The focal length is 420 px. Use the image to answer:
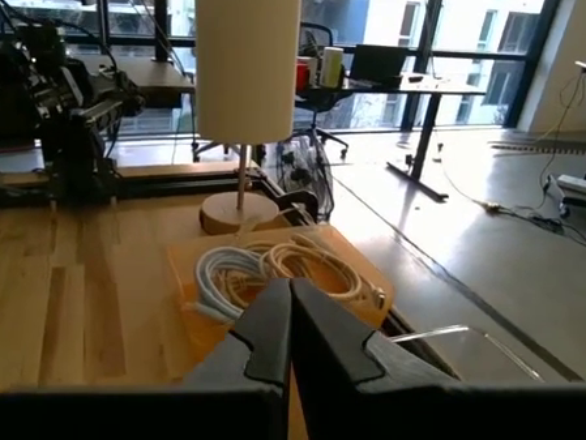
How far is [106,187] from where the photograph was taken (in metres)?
0.793

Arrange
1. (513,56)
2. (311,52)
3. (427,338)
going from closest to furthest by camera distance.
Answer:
(427,338) < (311,52) < (513,56)

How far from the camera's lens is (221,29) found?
579mm

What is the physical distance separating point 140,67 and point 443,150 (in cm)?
364.9

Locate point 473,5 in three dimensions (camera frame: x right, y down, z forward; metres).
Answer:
(1.887, -2.263, 4.635)

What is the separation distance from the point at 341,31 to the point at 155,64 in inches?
120.96

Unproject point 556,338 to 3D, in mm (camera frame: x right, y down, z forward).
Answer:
(1170, 531, 1991)

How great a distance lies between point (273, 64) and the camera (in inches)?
24.05

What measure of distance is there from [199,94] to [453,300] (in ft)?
6.124

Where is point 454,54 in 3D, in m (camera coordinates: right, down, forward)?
(1.751, -1.811, 4.780)

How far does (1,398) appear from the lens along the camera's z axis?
33mm

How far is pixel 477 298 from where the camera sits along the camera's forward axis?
7.206 feet

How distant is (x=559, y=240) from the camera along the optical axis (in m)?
2.879

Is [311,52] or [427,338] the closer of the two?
[427,338]

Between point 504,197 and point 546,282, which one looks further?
point 504,197

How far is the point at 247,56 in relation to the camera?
1.946ft

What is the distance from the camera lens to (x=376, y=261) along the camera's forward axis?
2431 millimetres

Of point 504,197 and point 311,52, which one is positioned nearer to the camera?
point 311,52

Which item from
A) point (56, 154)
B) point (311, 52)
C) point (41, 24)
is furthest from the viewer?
point (311, 52)

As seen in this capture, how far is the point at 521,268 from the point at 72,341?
8.429 feet

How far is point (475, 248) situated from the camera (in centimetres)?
266.9

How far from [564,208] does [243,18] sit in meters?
3.341

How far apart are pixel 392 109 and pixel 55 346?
15.019 feet
